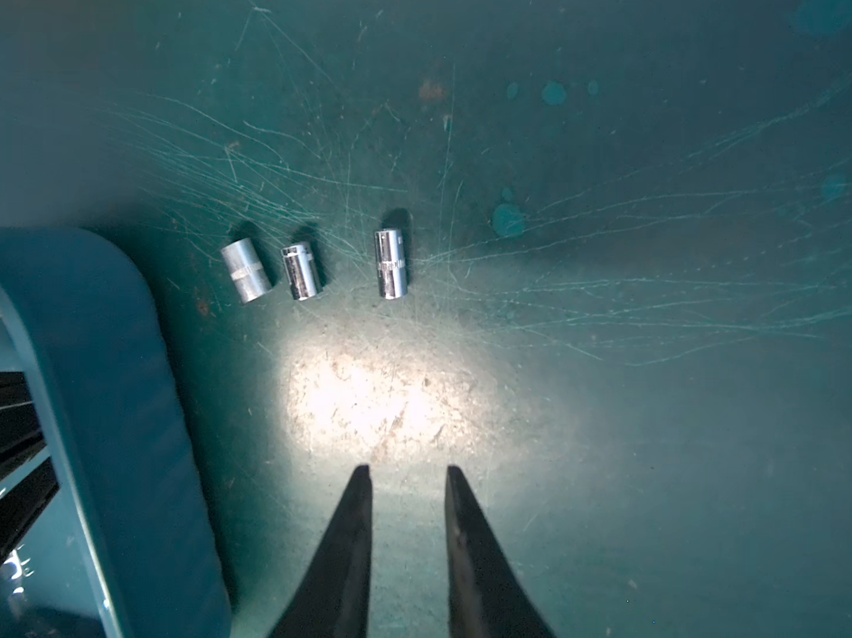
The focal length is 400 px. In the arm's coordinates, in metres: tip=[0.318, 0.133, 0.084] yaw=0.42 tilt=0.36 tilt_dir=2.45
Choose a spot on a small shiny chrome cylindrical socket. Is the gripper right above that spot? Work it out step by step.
Small shiny chrome cylindrical socket: pixel (244, 266)
Spot straight below the gripper: (427, 381)
Gap right in the image ~ -0.074 m
Gap up in the image ~ 0.045 m
Image right, in the arm's axes = (cos(yaw), sin(yaw)) = (cos(0.42), sin(0.42)) = (0.913, 0.408)
Image up, in the arm's axes = (-sin(yaw), cos(yaw)) = (-0.408, 0.913)
Move = gap right * image right + gap up * image up = -0.074 * (0.913, 0.408) + 0.045 * (-0.408, 0.913) = (-0.086, 0.011) m
New position = tip + move = (0.318, 0.133) + (-0.086, 0.011) = (0.232, 0.144) m
Distance to move = sqrt((-0.086)**2 + 0.011**2) = 0.087 m
Lined up (within 0.02 m)? 0.087 >= 0.02, so no
